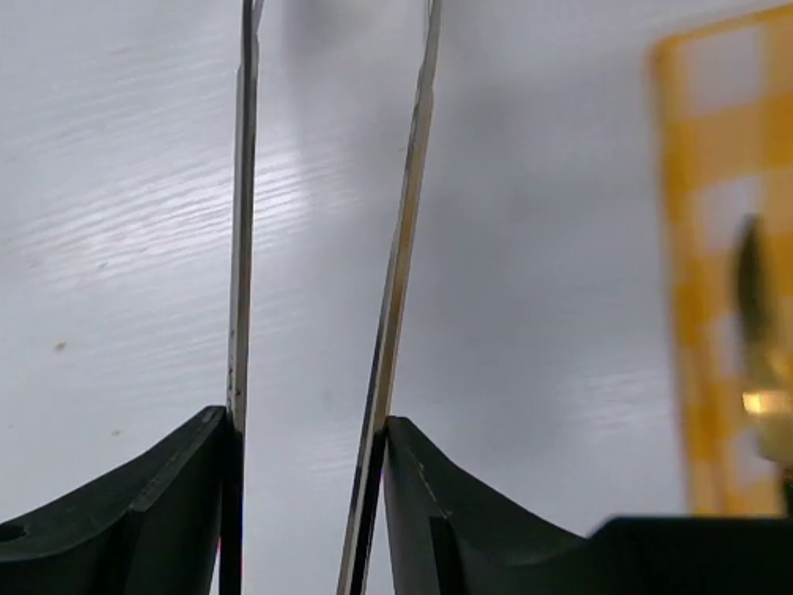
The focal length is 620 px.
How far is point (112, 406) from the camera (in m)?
0.280
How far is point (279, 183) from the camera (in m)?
0.248
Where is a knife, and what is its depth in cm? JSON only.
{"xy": [767, 400], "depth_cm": 25.3}
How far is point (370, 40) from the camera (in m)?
0.231
